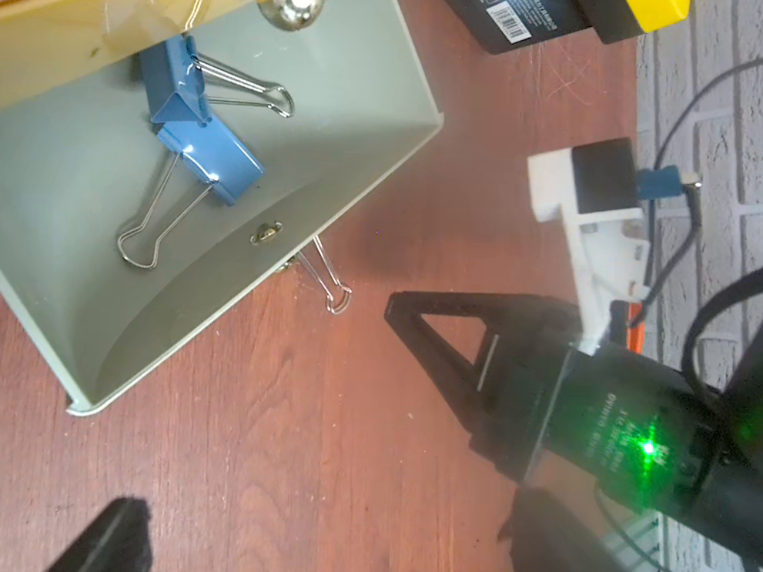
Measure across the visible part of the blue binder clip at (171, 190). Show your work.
True span ~ 7.6 cm
Opposite edges: (117, 242), (232, 132)
Span in pixels = sqrt((232 - 117)**2 + (242 - 132)**2) = 159 px
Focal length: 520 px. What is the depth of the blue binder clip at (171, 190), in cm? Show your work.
Depth = focal length * true span / span in pixels = 520 * 7.6 / 159 = 24.9 cm
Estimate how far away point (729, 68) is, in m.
0.670
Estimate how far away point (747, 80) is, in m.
0.655
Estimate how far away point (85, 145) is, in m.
0.237
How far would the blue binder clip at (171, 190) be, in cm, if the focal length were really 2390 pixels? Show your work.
Depth = focal length * true span / span in pixels = 2390 * 7.6 / 159 = 114.2 cm
